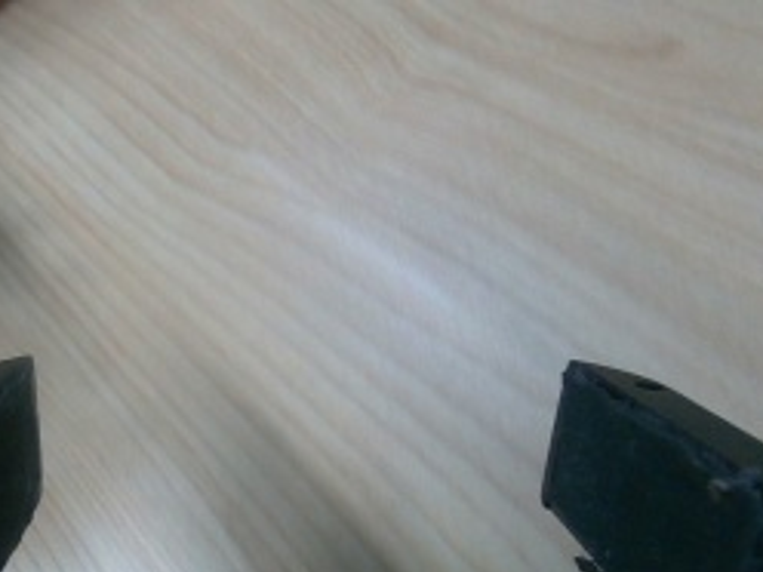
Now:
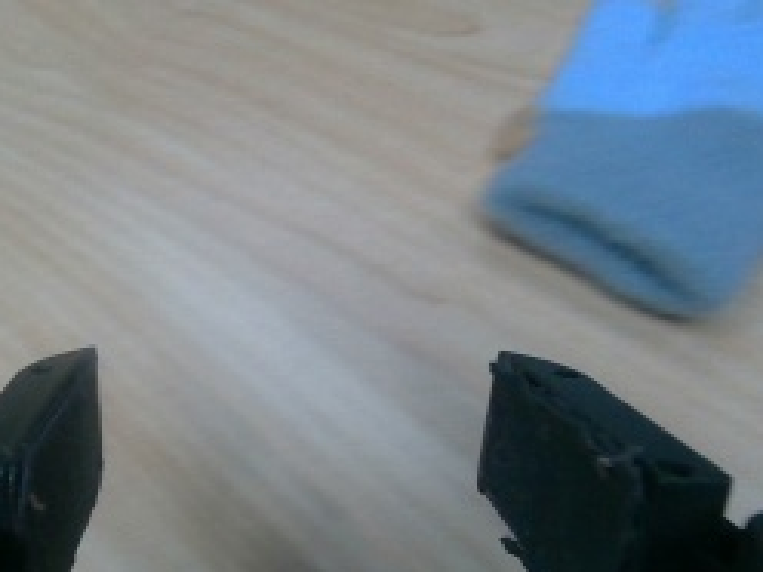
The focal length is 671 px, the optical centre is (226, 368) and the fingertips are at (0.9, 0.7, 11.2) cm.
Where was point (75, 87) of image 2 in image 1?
[282, 177]
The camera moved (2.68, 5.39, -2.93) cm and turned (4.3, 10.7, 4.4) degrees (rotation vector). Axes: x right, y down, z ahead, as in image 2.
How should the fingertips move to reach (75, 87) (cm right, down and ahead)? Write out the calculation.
Match in image 1: (282, 177)
Lens distortion: small
With the camera's turn undone = (282, 177) rotated by (-4.3, -10.7, -4.4) degrees = (144, 231)
Parallax in y = 231 - 87 = 144 px
Pixels from centre = 231 - 368 = -137 px
Depth = (focal length * move down - pixels from centre * move ahead) / parallax = (671 * 5.39 - (-137) * (-2.93)) / 144 = (3616.69 - 401.41) / 144 = 3215.28 / 144 = 22.3 cm
Right of the camera = (x - centre x) * depth / focal length = (75 - 226) * 22.3 / 671 = -5.0 cm
Down from the camera = (y - centre y) * depth / focal length = (87 - 368) * 22.3 / 671 = -9.3 cm
From the fingertips = (right, down, depth) - fingertips = (-5.0, -9.3, 22.3) - (0.9, 0.7, 11.2) = (-5.9, -10.0, 11.1) cm
Would closing now pinch that exact spot? no
